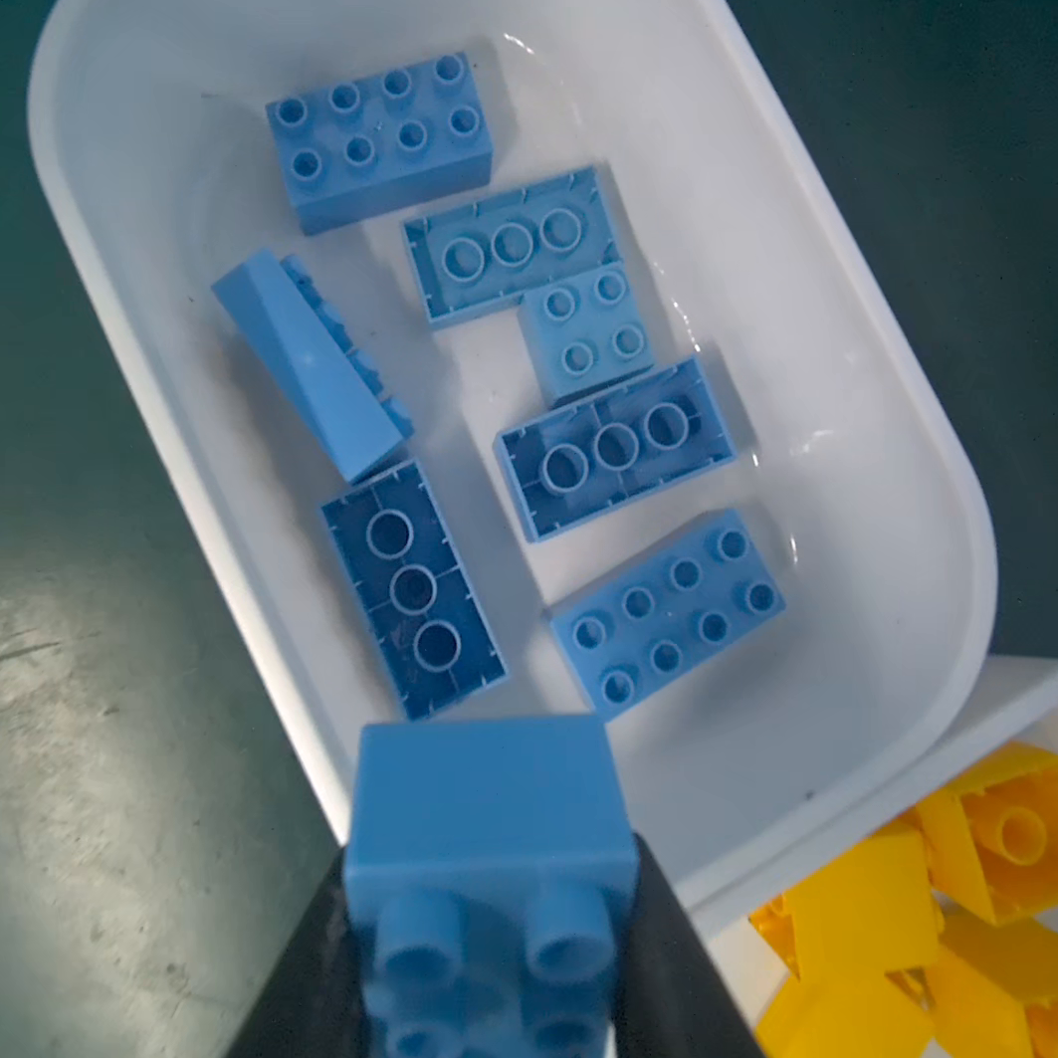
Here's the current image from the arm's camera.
Q: Should the yellow lego @ column 1037, row 1015 go left or right if it is to be horizontally centred in this photo?
A: Left.
Q: Where is the blue lego @ column 380, row 139 relative to the yellow lego @ column 1037, row 1015 in the image, left or right?
A: Left.
Q: On screen, must the yellow lego @ column 1037, row 1015 move down or up to reach the blue brick @ column 386, row 526?
A: Up.
Q: Which side of the image would the yellow lego @ column 1037, row 1015 move toward on its way to the blue brick @ column 386, row 526, the left or the right?
A: Left.
Q: Which way does the blue brick @ column 386, row 526 have to go in the picture to reach the blue lego @ column 380, row 139? Up or down?
A: Up.
